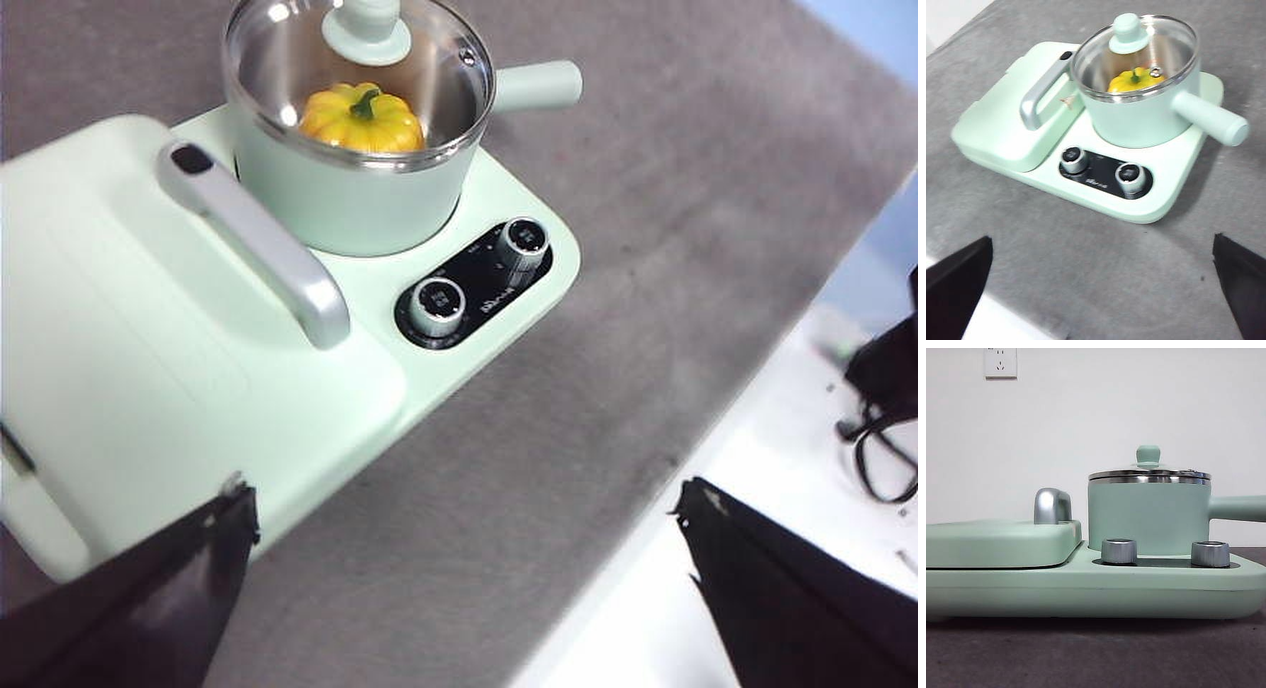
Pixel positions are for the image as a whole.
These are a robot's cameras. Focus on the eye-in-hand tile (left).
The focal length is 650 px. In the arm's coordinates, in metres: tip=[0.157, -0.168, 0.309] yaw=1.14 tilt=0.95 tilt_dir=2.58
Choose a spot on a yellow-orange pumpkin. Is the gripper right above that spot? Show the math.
Yellow-orange pumpkin: at (360, 119)
Going straight down, the gripper lands at: (375, 683)
Offset right in the picture ≈ -0.040 m
Offset up in the picture ≈ 0.279 m
Picture right, in the arm's axes = (cos(yaw), sin(yaw)) = (cos(1.14), sin(1.14)) = (0.418, 0.909)
Picture up, in the arm's axes = (-sin(yaw), cos(yaw)) = (-0.909, 0.418)
Move = offset right × picture right + offset up × picture up = -0.040 × (0.418, 0.909) + 0.279 × (-0.909, 0.418) = (-0.270, 0.080) m
Goal = tip + move = (0.157, -0.168) + (-0.270, 0.080) = (-0.113, -0.088) m
Length of the move = √((-0.270)² + 0.080²) = 0.282 m
Lined up (within 0.02 m)? 0.282 ≥ 0.02, so no
